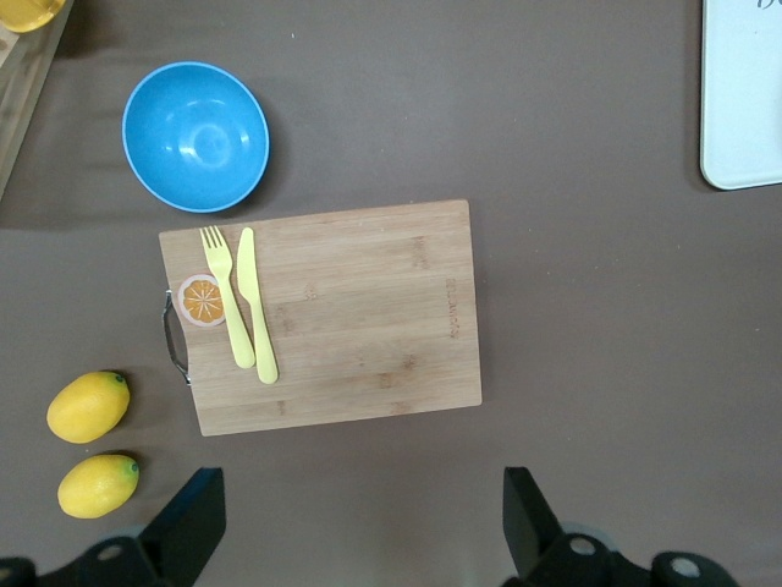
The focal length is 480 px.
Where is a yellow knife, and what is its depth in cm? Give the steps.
Position in the image: (246, 259)
Opposite edges: (241, 233), (267, 383)
Size in the image = sqrt((267 - 241)**2 + (383 - 233)**2) = 152 px
Physical size ~ 16.7 cm
Distance from the camera = focal length * physical size / size in the image = 480 * 16.7 / 152 = 52.7 cm
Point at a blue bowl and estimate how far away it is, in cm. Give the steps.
Position in the image: (193, 125)
Opposite edges: (195, 62), (195, 212)
Size in the image = 212 - 62 = 150 px
Physical size ~ 13.4 cm
Distance from the camera = focal length * physical size / size in the image = 480 * 13.4 / 150 = 42.9 cm
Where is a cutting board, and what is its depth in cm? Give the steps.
Position in the image: (368, 290)
Opposite edges: (184, 334), (474, 301)
Size in the image = sqrt((474 - 184)**2 + (334 - 301)**2) = 292 px
Physical size ~ 32.2 cm
Distance from the camera = focal length * physical size / size in the image = 480 * 32.2 / 292 = 52.9 cm
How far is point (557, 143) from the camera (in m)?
0.51
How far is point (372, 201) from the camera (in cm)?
51.2
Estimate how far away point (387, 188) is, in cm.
51.0
